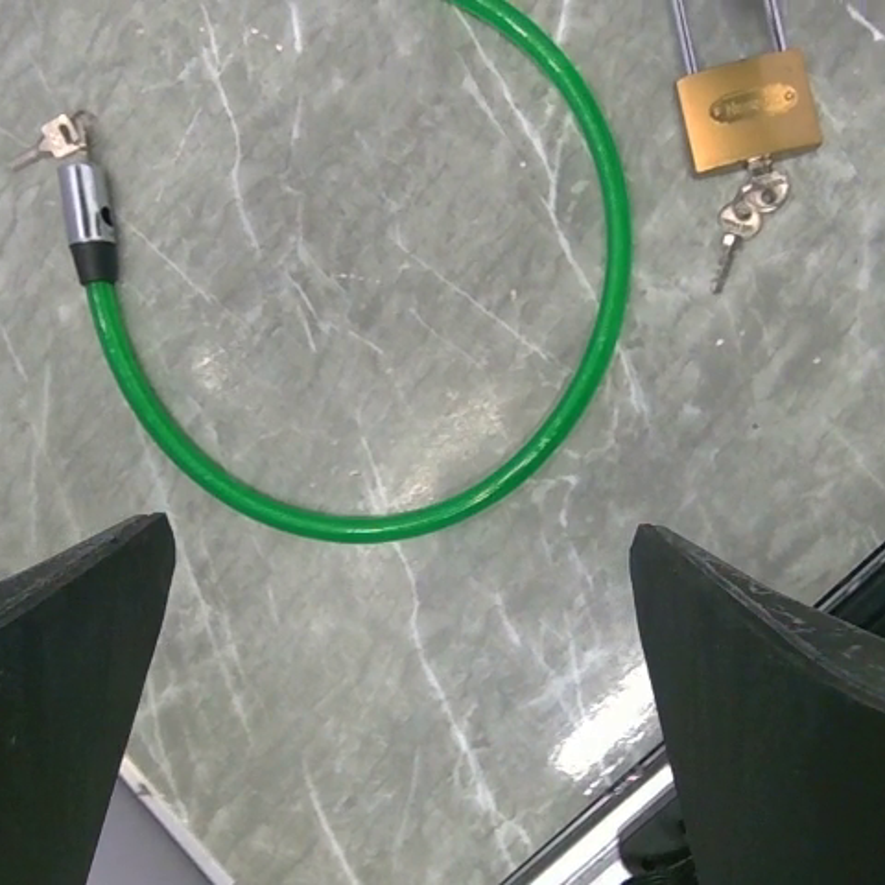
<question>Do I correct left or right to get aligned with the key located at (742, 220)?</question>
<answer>right</answer>
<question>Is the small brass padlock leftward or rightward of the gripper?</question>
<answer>right</answer>
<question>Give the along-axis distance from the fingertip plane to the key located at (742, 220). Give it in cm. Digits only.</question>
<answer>24</answer>
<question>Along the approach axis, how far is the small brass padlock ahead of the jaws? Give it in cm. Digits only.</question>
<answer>27</answer>
